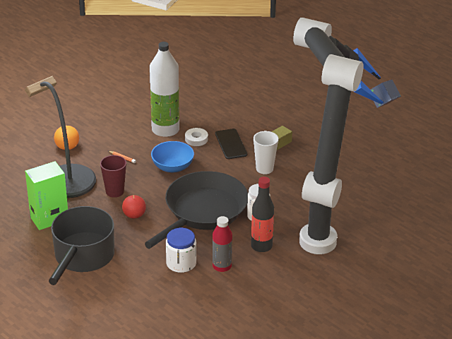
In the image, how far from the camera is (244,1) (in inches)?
173.40

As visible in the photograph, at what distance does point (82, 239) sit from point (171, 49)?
104.2cm

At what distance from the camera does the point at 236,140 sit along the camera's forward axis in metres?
3.712

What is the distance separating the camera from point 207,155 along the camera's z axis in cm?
366.6

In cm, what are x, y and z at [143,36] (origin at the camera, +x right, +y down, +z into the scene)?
(-29.1, -47.1, 421.8)

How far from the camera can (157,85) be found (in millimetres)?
3630

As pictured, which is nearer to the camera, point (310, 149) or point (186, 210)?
point (186, 210)

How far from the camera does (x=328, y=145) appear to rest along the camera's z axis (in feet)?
10.330

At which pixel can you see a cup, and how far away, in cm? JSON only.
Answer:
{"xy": [114, 174], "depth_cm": 343.2}

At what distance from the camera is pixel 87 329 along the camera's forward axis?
3.065 meters

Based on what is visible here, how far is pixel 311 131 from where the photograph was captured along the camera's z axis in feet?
12.367

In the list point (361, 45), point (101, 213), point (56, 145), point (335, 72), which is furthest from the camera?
point (361, 45)

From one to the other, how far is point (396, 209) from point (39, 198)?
40.40 inches

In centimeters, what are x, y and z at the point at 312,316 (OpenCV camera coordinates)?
(22.6, 38.3, 311.3)

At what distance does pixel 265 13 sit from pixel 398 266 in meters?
1.390

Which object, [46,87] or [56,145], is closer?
[46,87]

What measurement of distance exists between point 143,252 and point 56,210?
280 mm

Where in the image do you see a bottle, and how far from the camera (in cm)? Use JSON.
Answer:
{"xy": [263, 218], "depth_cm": 323.6}

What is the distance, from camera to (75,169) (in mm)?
3572
